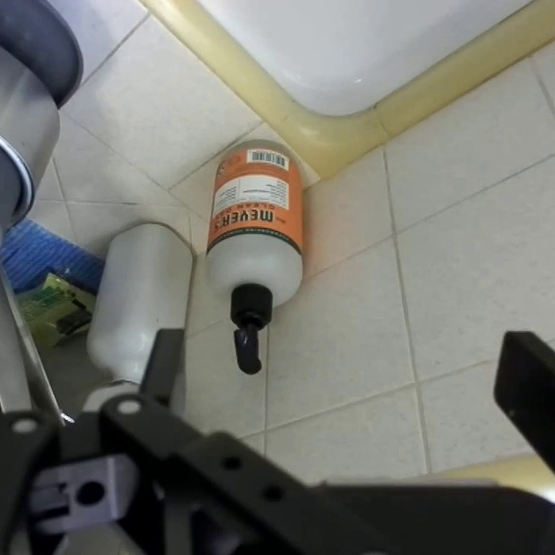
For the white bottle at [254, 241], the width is 0.063 m.
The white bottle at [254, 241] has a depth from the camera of 0.377 m.
